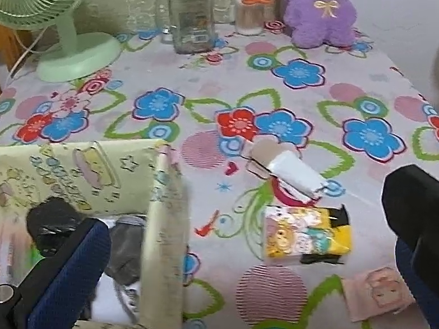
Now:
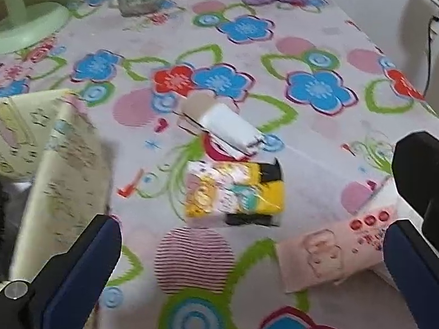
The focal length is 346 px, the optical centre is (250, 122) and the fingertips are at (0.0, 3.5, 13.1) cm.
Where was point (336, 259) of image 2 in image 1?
[396, 292]
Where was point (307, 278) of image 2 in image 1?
[371, 309]
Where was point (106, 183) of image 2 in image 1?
[186, 224]
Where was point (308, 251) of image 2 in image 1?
[371, 286]
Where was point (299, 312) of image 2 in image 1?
out of view
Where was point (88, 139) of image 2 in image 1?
[177, 186]
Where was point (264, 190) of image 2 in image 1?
[335, 233]
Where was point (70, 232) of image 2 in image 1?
[172, 273]
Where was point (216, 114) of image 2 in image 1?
[282, 159]
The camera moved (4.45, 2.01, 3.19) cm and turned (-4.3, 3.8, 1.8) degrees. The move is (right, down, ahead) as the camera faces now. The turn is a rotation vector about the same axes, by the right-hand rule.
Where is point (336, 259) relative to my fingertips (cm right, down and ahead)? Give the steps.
Same point in image 1: (396, 292)
Lens distortion: too large to triangulate
Depth by eye ≈ 21.5 cm
Right of the camera ≈ 5.8 cm
Down from the camera ≈ 9.2 cm
Offset = (right, down, depth) − fingertips = (5.8, 9.2, 21.5) − (0.0, 3.5, 13.1) = (5.8, 5.7, 8.4) cm
If I closed now, would that point be between the fingertips? no
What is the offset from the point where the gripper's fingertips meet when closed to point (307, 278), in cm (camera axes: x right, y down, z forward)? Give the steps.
Same point in image 1: (371, 309)
Lens distortion: too large to triangulate
Depth by eye ≈ 21.3 cm
Right of the camera ≈ 3.8 cm
Down from the camera ≈ 10.5 cm
Offset = (right, down, depth) − fingertips = (3.8, 10.5, 21.3) − (0.0, 3.5, 13.1) = (3.8, 7.0, 8.2) cm
If I closed now, would that point be between the fingertips? no
